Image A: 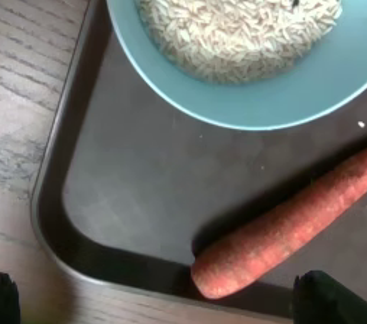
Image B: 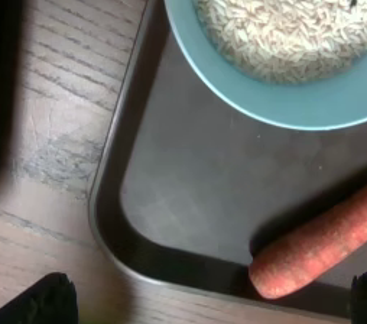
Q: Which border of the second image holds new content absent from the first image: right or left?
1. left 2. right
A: 1.
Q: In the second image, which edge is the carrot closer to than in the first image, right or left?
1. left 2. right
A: 2.
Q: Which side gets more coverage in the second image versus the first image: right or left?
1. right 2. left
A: 2.
